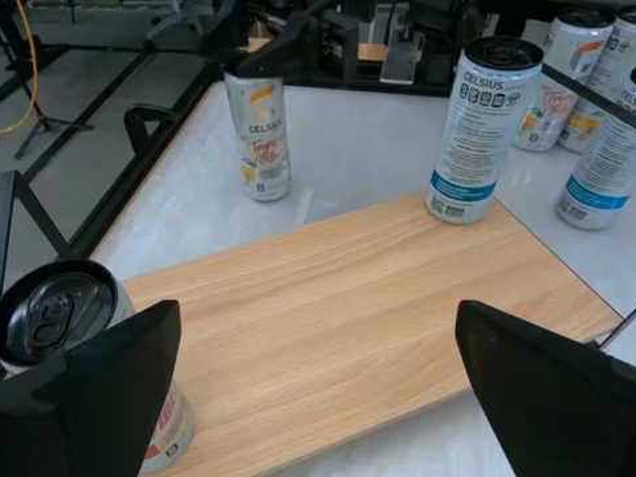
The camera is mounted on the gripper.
Input: Check: the board at x=379, y=305 lies to the left of the end effector? True or false?
Output: false
Input: Could you estimate how far the board at x=379, y=305 is from the camera in inches? Round it. Leave out the unit.
Output: 14
